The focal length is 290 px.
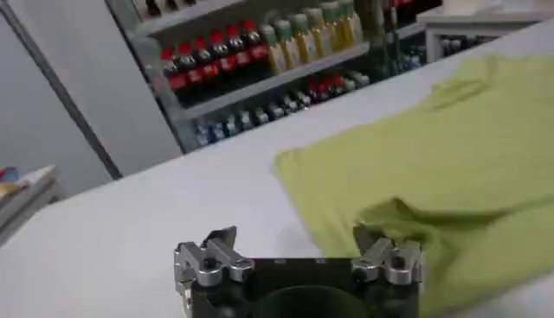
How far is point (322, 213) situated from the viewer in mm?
300

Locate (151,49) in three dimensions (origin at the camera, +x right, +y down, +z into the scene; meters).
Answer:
(-0.532, -0.477, 1.198)

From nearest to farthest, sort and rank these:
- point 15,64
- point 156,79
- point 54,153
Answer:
point 156,79
point 15,64
point 54,153

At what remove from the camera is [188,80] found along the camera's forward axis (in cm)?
118.6

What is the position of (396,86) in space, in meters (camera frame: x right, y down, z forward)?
(0.222, -0.141, 0.531)

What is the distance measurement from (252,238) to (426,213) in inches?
6.71

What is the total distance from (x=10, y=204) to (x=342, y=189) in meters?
0.776

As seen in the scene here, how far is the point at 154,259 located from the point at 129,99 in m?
1.646

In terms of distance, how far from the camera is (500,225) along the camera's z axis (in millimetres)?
218

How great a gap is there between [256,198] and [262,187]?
0.023m

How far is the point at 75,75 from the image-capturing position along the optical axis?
1615 mm

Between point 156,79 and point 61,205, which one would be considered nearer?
point 61,205

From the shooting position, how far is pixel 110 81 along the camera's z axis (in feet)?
5.411

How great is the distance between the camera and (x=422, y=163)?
31.7 centimetres

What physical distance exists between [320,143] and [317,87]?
958 mm

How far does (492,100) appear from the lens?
1.264 ft

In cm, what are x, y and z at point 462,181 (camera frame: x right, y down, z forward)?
(18.0, 1.8, 27.6)

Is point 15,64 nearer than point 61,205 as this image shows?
No

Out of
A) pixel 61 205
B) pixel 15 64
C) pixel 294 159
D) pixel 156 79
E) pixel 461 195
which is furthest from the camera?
pixel 15 64

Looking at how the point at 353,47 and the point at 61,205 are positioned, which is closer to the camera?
the point at 61,205

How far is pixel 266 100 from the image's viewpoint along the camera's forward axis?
1476 millimetres

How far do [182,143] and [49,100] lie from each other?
1.063 m

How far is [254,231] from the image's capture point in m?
0.313
